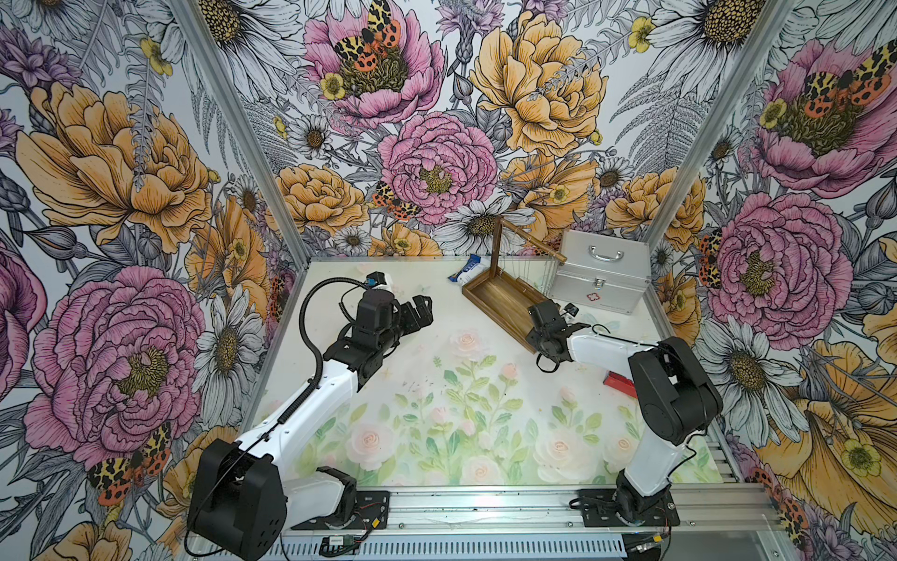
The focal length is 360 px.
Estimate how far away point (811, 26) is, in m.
0.674
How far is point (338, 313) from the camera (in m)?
0.728
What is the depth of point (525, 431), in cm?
86.8
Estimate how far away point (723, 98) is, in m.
0.856
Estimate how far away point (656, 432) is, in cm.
52.2
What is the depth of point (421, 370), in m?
0.974
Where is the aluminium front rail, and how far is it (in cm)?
(431, 510), 76.9 cm
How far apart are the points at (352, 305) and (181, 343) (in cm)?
45.6
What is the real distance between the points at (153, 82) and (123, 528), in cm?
78.6
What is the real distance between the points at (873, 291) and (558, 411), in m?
0.611
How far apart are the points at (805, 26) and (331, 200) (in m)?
1.164
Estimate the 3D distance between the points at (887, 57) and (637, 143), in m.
0.451
